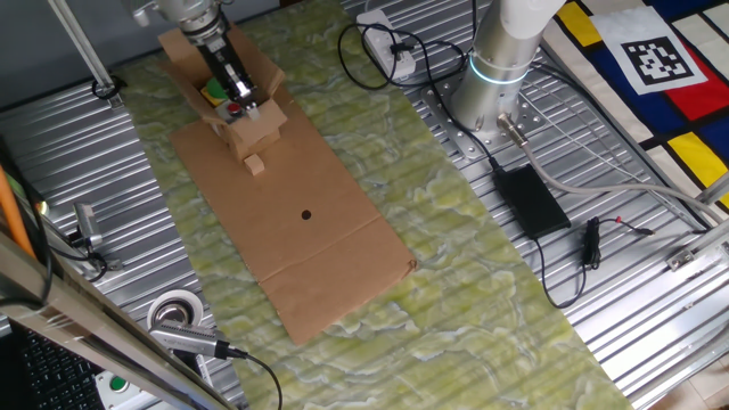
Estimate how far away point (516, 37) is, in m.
0.964
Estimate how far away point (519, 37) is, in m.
0.964
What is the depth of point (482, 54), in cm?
104.1
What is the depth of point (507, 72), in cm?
104.6
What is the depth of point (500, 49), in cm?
100.0
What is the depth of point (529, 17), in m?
0.919
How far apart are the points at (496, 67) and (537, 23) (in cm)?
12.7
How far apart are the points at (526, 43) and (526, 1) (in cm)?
10.9
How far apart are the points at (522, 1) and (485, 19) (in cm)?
11.7
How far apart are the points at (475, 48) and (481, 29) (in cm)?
4.8
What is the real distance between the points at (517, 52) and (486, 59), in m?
0.063
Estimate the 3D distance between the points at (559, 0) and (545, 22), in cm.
5.3
